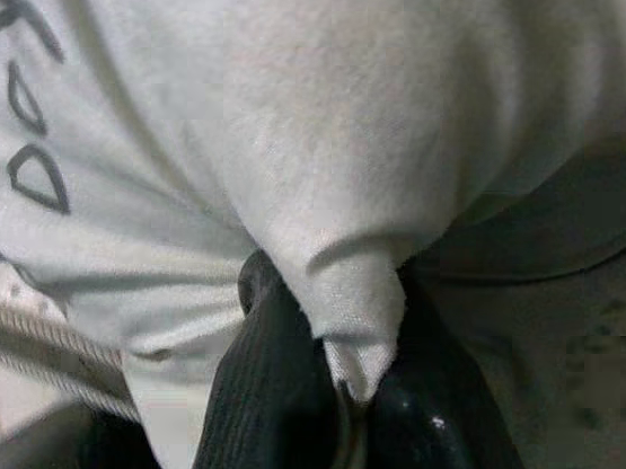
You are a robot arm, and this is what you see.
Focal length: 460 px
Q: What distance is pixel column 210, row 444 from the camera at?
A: 2.2 in
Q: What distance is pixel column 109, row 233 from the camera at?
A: 4.3 in
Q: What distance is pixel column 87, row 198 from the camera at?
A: 4.2 in
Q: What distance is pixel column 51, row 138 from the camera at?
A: 4.0 in
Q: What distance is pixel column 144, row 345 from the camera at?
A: 4.9 in
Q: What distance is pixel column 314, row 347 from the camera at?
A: 2.4 in
